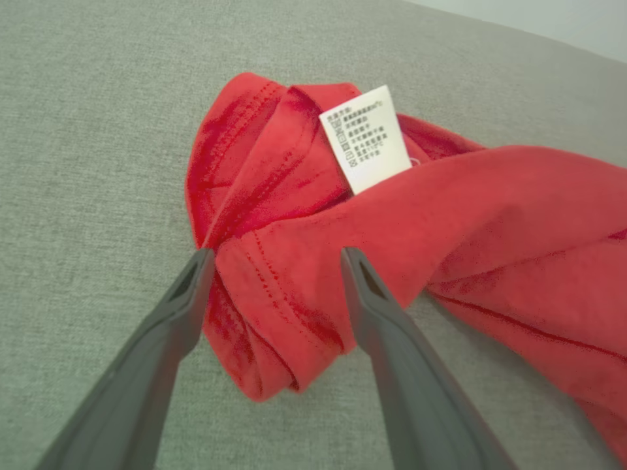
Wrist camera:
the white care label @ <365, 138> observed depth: 12.3 centimeters
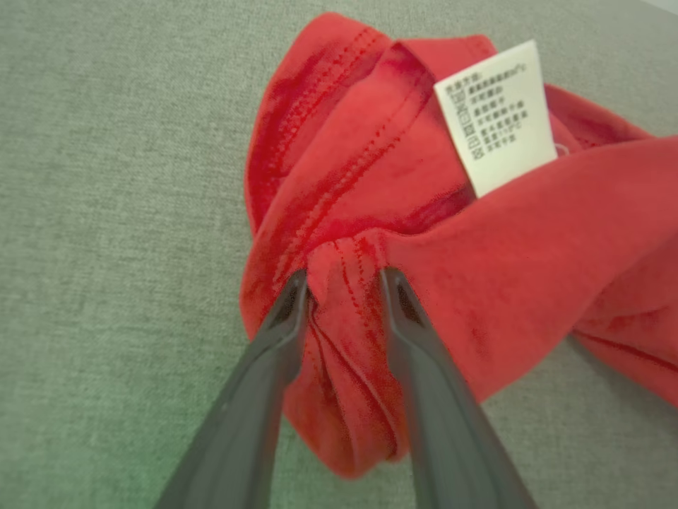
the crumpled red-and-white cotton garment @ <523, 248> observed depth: 9.9 centimeters
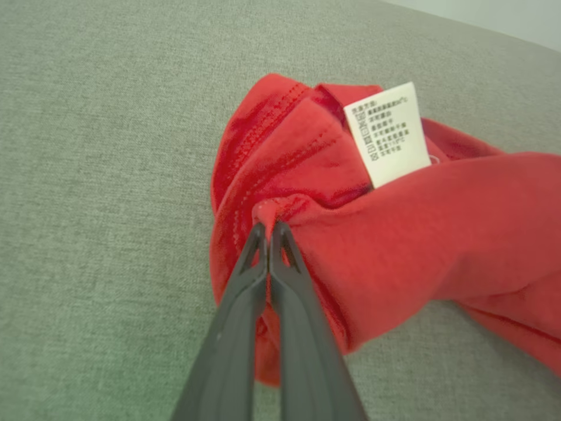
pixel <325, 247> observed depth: 10.7 centimeters
